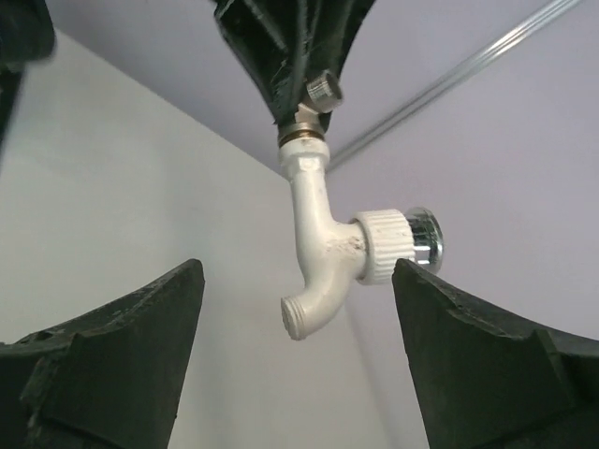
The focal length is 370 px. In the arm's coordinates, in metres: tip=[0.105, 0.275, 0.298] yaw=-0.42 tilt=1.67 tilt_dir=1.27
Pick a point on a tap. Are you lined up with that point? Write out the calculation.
Tap: pixel (323, 253)
Going straight down, the gripper lands: left of the image
Offset right in the image ≈ 0.018 m
Offset up in the image ≈ 0.020 m
Image right, in the arm's axes = (cos(yaw), sin(yaw)) = (cos(-0.42), sin(-0.42)) = (0.913, -0.408)
Image up, in the arm's axes = (-sin(yaw), cos(yaw)) = (0.408, 0.913)
Move = offset right * image right + offset up * image up = 0.018 * (0.913, -0.408) + 0.020 * (0.408, 0.913) = (0.025, 0.011) m
Goal = tip + move = (0.105, 0.275) + (0.025, 0.011) = (0.130, 0.286) m
Distance to move = sqrt(0.025^2 + 0.011^2) = 0.027 m
Lined up (within 0.02 m)? 0.027 >= 0.02, so no
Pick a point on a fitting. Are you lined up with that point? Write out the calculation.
Fitting: pixel (314, 103)
Going straight down, the gripper lands: left of the image
Offset right in the image ≈ -0.016 m, after correcting for the viewing angle (in raw pixels, the point is right of the landing spot)
Offset up in the image ≈ 0.092 m
Image right, in the arm's axes = (cos(yaw), sin(yaw)) = (cos(-0.42), sin(-0.42)) = (0.913, -0.408)
Image up, in the arm's axes = (-sin(yaw), cos(yaw)) = (0.408, 0.913)
Move = offset right * image right + offset up * image up = -0.016 * (0.913, -0.408) + 0.092 * (0.408, 0.913) = (0.023, 0.091) m
Goal = tip + move = (0.105, 0.275) + (0.023, 0.091) = (0.128, 0.366) m
Distance to move = sqrt(0.023^2 + 0.091^2) = 0.094 m
Lined up (within 0.02 m)? 0.094 >= 0.02, so no
